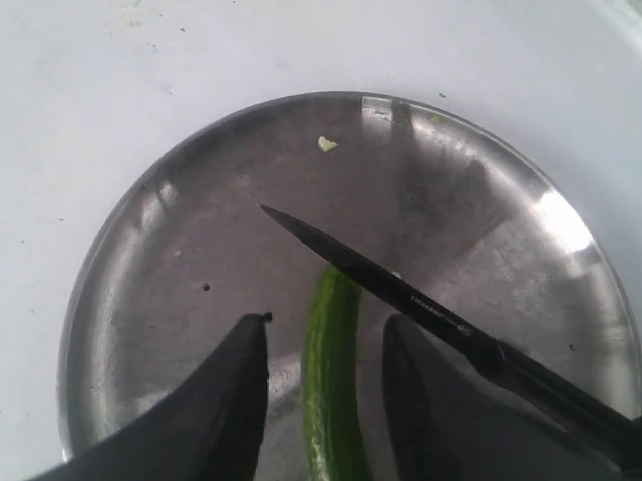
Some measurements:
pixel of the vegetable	column 331, row 392
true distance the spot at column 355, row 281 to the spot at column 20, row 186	176 millimeters
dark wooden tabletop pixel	not found
